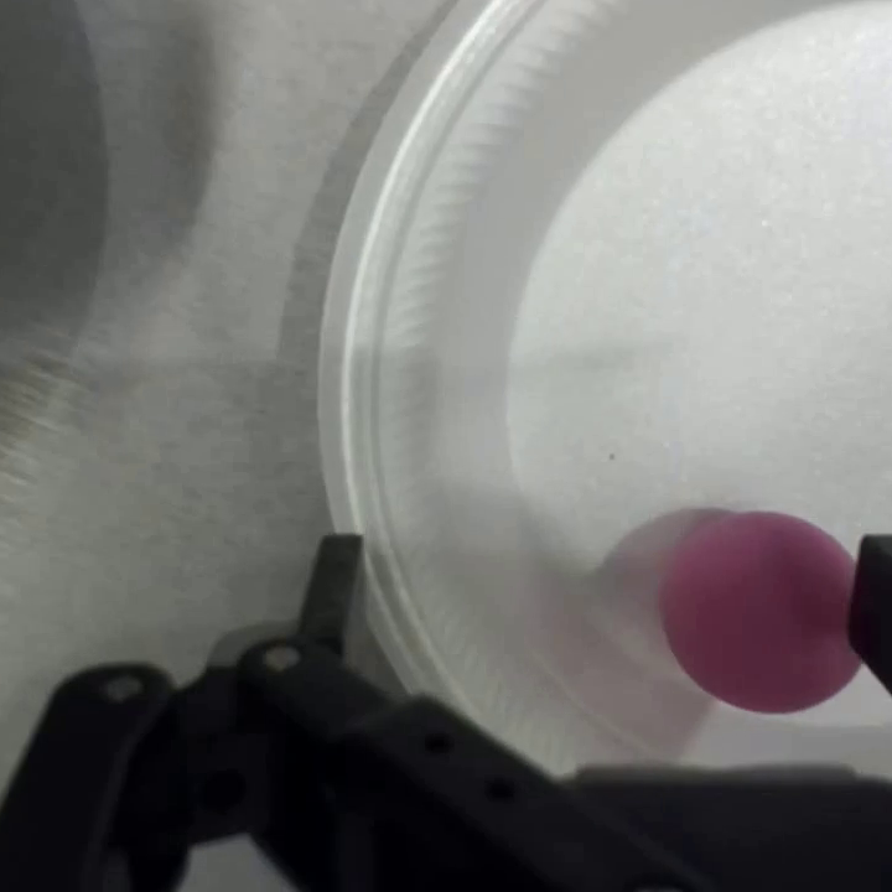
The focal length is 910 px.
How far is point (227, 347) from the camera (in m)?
0.199
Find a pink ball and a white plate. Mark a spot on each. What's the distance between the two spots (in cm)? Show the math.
Pink ball: at (758, 615), depth ≈ 18.1 cm
White plate: at (872, 310), depth ≈ 19.4 cm
Gap across the image ≈ 6.9 cm
Depth gap = 19.4 - 18.1 = 1.3 cm
Straight-line distance = √(gap across the image² + depth gap²) = √(6.9² + 1.3²) = 7.0 cm
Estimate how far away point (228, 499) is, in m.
0.207
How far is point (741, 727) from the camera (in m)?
0.214
